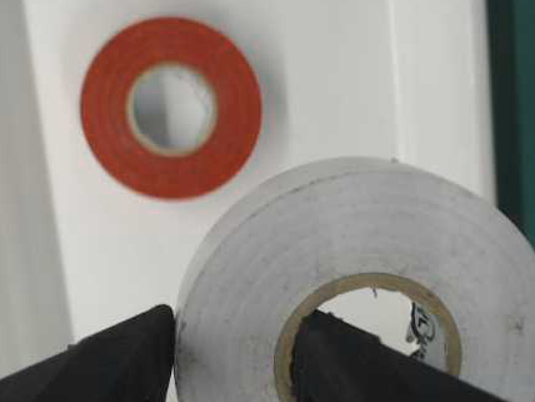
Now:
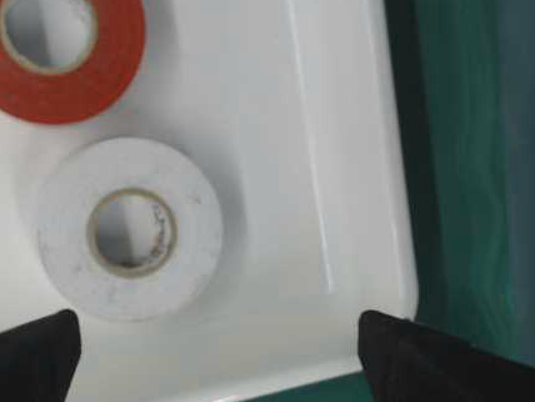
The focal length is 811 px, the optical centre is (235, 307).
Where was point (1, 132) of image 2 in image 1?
[119, 201]
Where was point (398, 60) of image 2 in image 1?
[497, 147]
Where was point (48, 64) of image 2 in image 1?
[168, 144]
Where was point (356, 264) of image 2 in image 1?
hidden
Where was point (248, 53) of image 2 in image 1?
[353, 136]
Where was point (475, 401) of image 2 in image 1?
on the gripper
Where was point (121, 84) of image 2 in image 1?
[235, 166]
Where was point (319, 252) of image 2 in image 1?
hidden
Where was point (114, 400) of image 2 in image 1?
out of view
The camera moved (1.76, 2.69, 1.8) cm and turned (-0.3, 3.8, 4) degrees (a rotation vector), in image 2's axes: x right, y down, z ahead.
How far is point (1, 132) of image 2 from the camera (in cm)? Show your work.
Same point in image 1: (119, 201)
Lens distortion: small
With the camera's turn undone = (119, 201) rotated by (0.3, -3.8, -4) degrees = (56, 206)
Shift in y = 206 - 132 = 74 px
Pixels from centre = 206 - 307 = -101 px
Depth = (focal length * move down - pixels from centre * move ahead) / shift = (811 * 2.69 - (-101) * 1.8) / 74 = (2181.59 - (-181.8)) / 74 = 2363.39 / 74 = 31.9 cm
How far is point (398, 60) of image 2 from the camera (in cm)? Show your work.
Same point in image 1: (497, 147)
Lens distortion: small
With the camera's turn undone = (497, 147) rotated by (0.3, -3.8, -4) degrees = (427, 130)
Shift in y = 130 - 60 = 70 px
Pixels from centre = 130 - 307 = -177 px
Depth = (focal length * move down - pixels from centre * move ahead) / shift = (811 * 2.69 - (-177) * 1.8) / 70 = (2181.59 - (-318.6)) / 70 = 2500.19 / 70 = 35.7 cm
